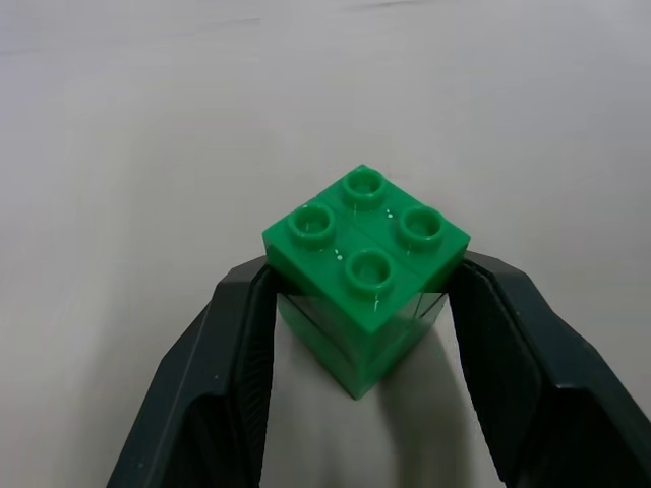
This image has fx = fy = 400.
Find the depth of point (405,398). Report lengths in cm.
10 centimeters
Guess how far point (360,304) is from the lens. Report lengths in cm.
7 centimeters
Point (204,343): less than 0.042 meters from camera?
no
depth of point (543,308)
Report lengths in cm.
7 centimeters
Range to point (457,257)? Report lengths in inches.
3 inches
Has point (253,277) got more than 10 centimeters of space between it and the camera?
no
